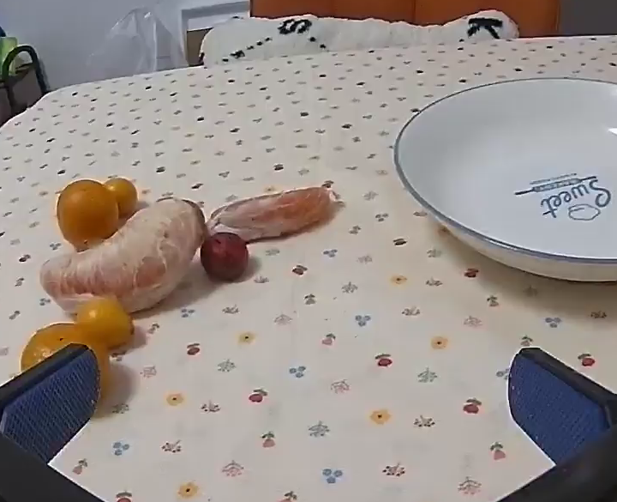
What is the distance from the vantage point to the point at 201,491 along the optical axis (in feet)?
0.753

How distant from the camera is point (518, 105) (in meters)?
0.402

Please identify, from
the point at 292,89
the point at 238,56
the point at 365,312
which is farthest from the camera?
the point at 238,56

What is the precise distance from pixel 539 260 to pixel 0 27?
2041mm

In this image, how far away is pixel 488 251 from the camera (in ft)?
0.932

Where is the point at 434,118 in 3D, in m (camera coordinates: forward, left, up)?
(0.385, -0.078, 0.081)

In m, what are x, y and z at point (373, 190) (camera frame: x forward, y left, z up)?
(0.390, -0.040, 0.037)

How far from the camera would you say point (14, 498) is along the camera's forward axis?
6.2cm

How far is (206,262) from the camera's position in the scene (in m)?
0.333

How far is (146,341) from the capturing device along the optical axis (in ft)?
0.994

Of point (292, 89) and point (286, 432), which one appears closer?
point (286, 432)

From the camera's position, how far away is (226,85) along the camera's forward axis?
1.903 feet

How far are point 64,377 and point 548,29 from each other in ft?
2.515

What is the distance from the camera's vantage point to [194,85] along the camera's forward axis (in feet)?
1.938

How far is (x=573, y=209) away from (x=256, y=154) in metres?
0.224

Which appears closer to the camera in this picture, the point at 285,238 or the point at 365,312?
the point at 365,312

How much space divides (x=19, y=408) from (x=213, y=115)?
0.450 meters

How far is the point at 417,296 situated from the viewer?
1.001ft

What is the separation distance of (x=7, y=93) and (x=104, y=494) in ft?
5.868

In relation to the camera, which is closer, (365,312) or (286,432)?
(286,432)

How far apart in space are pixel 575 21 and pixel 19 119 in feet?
5.481

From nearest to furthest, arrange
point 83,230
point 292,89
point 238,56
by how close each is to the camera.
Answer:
point 83,230 < point 292,89 < point 238,56

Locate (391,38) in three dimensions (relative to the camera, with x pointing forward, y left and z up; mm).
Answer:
(830, -113, 287)
